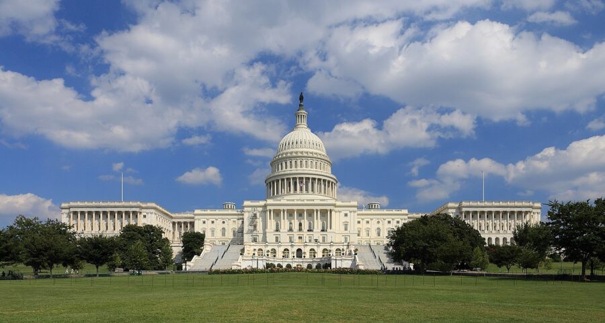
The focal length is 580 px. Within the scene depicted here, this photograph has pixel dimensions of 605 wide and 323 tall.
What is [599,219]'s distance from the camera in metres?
68.9

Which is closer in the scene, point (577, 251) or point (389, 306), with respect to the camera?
point (389, 306)

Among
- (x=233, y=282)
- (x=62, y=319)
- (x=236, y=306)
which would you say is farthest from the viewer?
(x=233, y=282)

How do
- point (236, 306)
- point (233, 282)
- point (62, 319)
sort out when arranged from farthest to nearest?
point (233, 282) > point (236, 306) > point (62, 319)

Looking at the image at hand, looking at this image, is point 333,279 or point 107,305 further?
point 333,279

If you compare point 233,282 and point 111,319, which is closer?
point 111,319

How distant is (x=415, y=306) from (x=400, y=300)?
4306 mm

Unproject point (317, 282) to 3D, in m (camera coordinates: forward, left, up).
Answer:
(63.16, -1.65, -13.28)

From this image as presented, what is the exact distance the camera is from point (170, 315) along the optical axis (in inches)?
1202

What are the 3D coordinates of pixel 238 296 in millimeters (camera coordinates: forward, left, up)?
(42156, 4688, -9843)

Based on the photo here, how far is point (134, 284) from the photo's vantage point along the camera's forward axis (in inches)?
2430

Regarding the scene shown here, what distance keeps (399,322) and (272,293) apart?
19.3 meters

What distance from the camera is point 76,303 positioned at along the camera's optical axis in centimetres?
3694

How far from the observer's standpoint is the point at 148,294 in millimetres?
45594

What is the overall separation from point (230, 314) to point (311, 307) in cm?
545

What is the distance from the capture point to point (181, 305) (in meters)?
35.5

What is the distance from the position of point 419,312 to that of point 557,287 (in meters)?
28.1

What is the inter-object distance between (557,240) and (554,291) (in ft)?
83.3

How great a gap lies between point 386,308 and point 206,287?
2569 cm

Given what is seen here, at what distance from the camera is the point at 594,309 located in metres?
34.4

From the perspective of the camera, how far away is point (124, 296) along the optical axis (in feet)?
142

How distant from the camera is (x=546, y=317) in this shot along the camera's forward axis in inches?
1192

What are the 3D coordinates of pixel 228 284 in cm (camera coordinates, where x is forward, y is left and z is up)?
(6006, 766, -1283)
